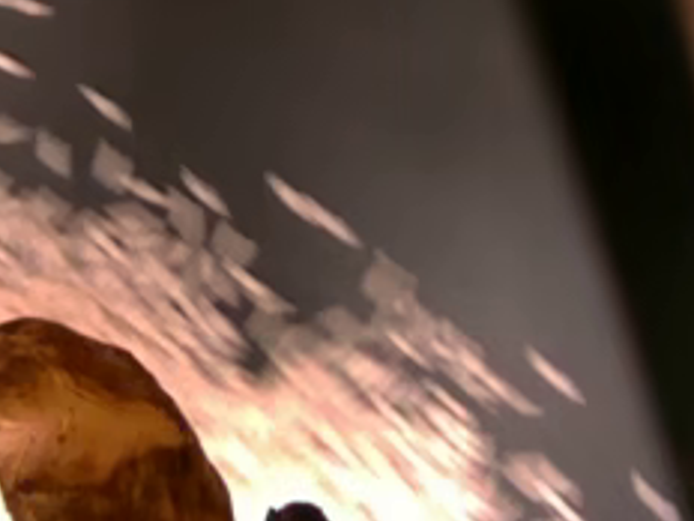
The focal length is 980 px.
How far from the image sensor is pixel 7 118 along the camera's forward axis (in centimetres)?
15.7

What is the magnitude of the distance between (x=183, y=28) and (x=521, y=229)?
6.6cm

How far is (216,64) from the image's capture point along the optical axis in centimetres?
15.9

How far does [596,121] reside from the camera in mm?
169

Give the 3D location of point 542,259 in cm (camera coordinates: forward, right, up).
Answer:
(17.3, 3.2, 0.0)

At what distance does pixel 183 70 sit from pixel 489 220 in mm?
57

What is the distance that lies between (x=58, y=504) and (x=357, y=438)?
0.107m

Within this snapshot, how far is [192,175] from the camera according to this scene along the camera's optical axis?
0.533 ft

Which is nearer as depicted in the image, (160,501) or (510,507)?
(160,501)

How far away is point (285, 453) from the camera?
0.175 m

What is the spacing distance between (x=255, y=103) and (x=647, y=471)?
3.74 inches

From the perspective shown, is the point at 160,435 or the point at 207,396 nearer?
the point at 160,435

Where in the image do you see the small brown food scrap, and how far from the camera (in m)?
[94, 519], 0.073 m

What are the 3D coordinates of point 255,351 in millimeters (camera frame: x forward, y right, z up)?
(170, -16, -16)

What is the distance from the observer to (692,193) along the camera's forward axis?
17.4 centimetres

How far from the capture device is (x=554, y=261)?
0.569 ft

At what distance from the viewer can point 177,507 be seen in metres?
0.076
